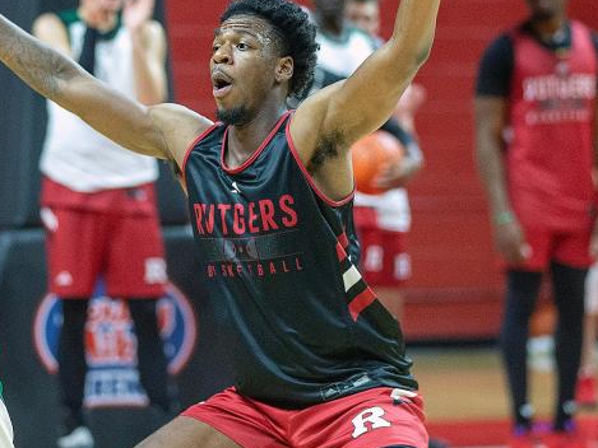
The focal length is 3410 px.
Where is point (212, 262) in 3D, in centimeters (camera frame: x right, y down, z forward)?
(-22, 10, 857)

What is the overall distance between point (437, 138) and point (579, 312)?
11.9 meters

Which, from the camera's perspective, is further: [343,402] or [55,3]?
[55,3]

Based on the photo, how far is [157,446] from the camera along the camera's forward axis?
27.2 ft

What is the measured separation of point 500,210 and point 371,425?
8.32 metres

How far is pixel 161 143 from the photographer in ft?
29.4

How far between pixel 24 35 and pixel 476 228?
19492 mm

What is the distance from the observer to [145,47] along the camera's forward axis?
15.1 metres

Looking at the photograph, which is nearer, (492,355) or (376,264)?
(376,264)

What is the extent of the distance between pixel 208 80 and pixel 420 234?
105 inches

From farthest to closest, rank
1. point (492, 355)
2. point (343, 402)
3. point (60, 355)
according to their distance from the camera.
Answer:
1. point (492, 355)
2. point (60, 355)
3. point (343, 402)

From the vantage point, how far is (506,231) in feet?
53.3

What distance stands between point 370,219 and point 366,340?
776cm

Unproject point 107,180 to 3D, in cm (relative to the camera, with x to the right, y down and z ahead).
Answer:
(-87, -20, 1548)

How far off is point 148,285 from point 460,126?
13178mm

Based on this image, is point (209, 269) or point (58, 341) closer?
point (209, 269)

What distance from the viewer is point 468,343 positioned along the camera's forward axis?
28.7 metres

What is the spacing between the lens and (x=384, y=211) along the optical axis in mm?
16350

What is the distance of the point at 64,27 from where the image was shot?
15443 mm

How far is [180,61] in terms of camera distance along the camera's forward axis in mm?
26702

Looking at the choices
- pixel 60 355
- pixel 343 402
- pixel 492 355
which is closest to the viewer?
pixel 343 402

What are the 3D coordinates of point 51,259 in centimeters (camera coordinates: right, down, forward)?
(-113, 16, 1557)

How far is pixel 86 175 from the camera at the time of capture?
15.5 m
